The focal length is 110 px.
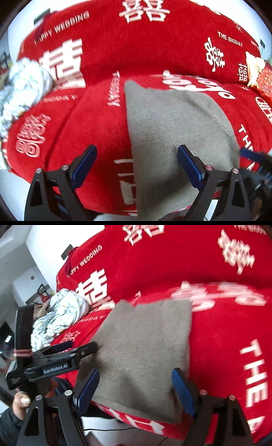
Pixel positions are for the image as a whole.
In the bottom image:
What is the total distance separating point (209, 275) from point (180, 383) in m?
0.498

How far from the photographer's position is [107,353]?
21.2 cm

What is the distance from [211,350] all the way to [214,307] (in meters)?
0.132

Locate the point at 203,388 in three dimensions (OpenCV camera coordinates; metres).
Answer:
(0.087, 0.067, 0.115)

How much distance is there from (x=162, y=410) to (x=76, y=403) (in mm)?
104

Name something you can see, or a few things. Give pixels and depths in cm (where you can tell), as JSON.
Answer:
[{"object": "grey knit garment", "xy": [143, 347]}, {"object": "red cover", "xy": [221, 343], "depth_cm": 14.3}, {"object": "thin cable", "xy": [119, 429]}]

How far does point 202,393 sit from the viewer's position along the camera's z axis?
0.069 meters

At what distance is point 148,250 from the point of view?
16.91 inches

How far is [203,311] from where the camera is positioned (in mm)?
221

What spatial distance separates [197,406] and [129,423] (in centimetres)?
19.5

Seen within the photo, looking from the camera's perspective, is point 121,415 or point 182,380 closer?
point 182,380

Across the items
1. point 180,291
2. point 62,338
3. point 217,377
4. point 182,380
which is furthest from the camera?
point 62,338

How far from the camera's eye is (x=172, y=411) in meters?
0.110

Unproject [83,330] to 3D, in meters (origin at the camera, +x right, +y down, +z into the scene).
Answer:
(-0.280, -0.030, 0.555)

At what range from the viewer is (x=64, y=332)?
0.680 meters

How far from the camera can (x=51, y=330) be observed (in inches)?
26.06

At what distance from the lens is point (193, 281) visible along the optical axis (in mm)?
428

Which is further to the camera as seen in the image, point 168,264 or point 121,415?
point 168,264
